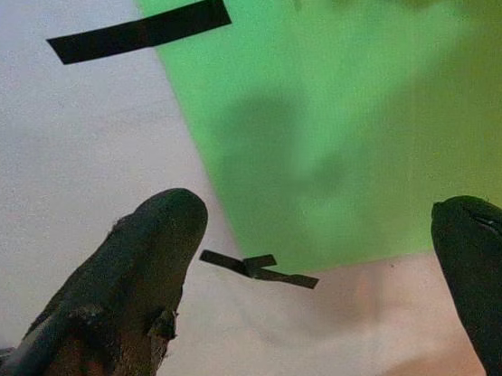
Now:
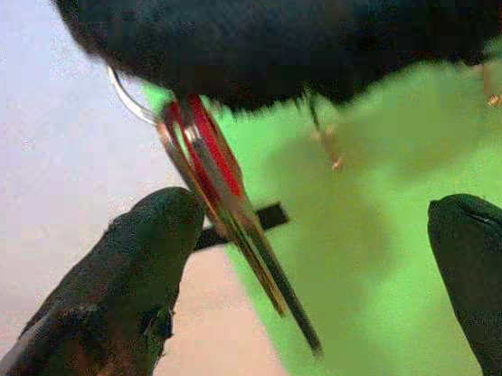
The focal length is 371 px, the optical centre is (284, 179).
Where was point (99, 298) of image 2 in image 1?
on the gripper
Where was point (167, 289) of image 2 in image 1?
on the gripper
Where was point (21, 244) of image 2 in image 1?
out of view
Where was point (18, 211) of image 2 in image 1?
out of view
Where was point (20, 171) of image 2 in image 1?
out of view
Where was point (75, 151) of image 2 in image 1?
out of view
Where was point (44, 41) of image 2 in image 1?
out of view
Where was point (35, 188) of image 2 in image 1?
out of view
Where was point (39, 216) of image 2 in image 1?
out of view
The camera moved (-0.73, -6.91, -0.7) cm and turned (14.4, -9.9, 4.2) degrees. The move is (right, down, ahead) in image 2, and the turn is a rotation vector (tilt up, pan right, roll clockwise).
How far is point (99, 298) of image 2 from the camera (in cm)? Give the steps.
In image 1: it moves with the camera, so can't triangulate
Depth by eye ≈ 5.8 cm
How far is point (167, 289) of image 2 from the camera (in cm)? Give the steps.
In image 1: it moves with the camera, so can't triangulate
Depth by eye ≈ 7.8 cm
